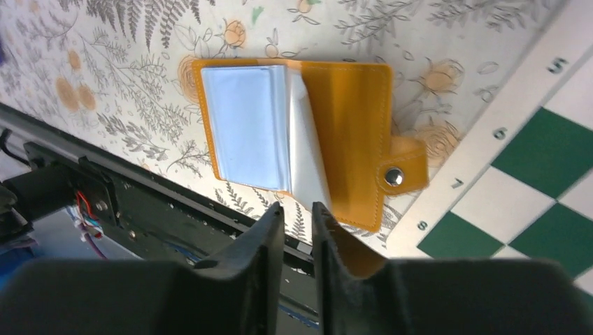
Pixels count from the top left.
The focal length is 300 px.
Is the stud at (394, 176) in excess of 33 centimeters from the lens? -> No
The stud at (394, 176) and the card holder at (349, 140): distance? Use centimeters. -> 3.7
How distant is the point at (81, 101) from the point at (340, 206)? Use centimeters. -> 32.7
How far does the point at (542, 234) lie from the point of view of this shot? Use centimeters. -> 16.7
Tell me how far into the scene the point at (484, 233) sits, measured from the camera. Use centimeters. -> 18.3
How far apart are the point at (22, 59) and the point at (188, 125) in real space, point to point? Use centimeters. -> 27.9
